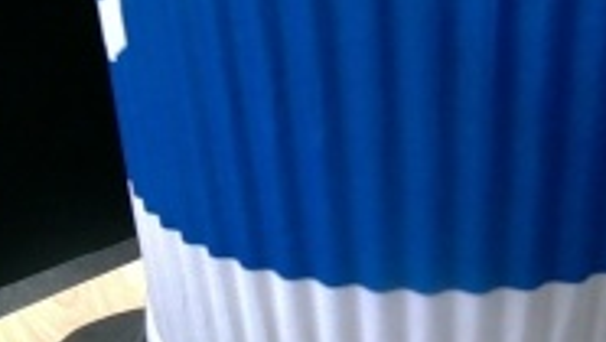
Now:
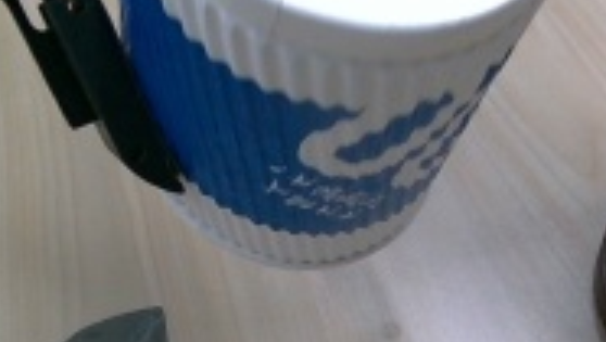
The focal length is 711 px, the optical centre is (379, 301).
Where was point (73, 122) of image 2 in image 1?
moved
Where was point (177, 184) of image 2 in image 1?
moved
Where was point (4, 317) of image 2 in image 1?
out of view
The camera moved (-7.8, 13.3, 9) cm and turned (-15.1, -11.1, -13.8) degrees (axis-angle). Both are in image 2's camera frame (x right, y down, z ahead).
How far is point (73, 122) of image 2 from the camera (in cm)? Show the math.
Same point in image 1: it moved, so can't triangulate
Depth ≈ 13.3 cm
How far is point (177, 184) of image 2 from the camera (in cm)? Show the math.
Same point in image 1: it moved, so can't triangulate
Depth ≈ 13.8 cm
